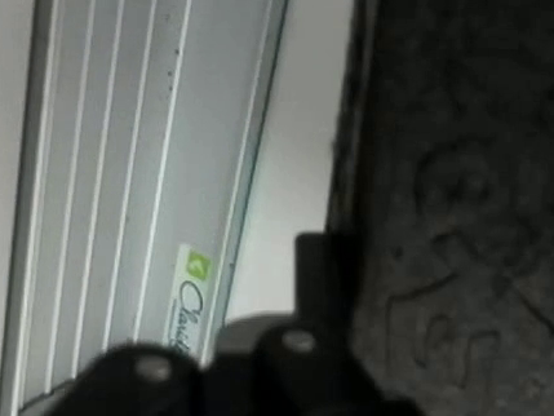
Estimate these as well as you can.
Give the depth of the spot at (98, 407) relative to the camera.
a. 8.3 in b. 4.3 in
b
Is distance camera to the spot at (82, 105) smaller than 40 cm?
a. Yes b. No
a
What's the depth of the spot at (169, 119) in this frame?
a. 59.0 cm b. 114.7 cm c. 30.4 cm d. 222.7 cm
c
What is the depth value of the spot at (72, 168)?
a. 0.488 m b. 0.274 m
b
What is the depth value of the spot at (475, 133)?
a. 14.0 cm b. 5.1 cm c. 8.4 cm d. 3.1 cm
a
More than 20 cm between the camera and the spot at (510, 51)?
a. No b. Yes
a
